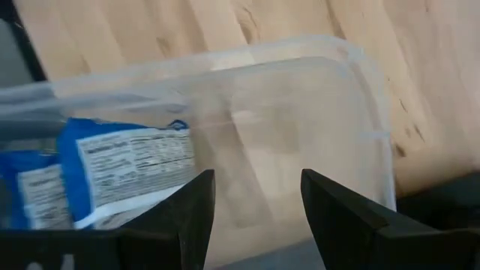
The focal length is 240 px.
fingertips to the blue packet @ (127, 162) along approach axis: 6.3 cm
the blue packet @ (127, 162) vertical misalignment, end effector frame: Down: 2.4 cm
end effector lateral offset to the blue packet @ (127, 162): Left: 9.0 cm
